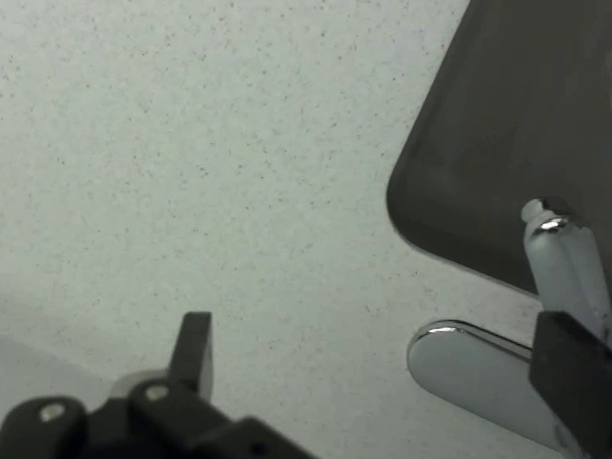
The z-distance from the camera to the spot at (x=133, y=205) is 426 mm.
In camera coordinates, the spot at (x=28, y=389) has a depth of 440 mm.
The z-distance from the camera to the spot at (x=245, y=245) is 425 mm.
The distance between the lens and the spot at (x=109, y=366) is 479 mm.
